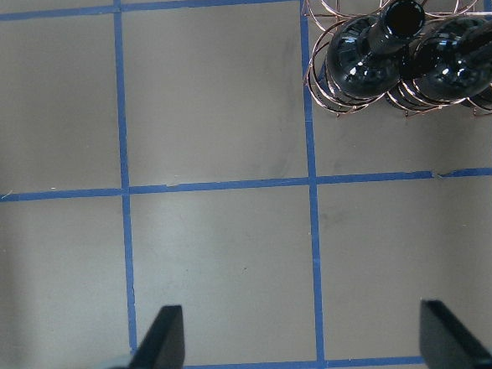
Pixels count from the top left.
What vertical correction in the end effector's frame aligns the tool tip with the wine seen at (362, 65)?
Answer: The gripper's vertical error to the wine seen at (362, 65), expressed in its own frame, is 127 mm up.
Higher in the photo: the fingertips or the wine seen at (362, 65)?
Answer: In the photo, the wine seen at (362, 65) appears higher than the fingertips.
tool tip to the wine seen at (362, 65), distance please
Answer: Straight-line range from the fingertips to the wine seen at (362, 65): 223 mm.
